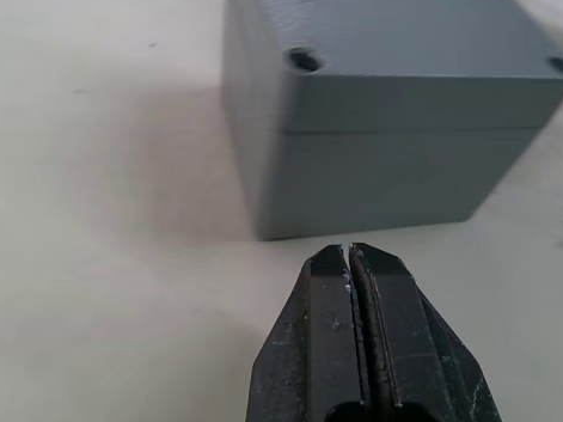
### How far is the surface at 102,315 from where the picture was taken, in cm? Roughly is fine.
Roughly 11 centimetres.

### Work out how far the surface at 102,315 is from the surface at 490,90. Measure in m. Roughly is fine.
Roughly 0.11 metres.

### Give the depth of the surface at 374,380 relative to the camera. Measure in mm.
Roughly 61 millimetres.

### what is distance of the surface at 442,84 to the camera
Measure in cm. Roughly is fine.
Roughly 10 centimetres.

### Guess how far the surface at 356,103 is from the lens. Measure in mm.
Roughly 102 millimetres.

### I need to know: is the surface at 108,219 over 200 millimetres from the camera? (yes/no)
No.

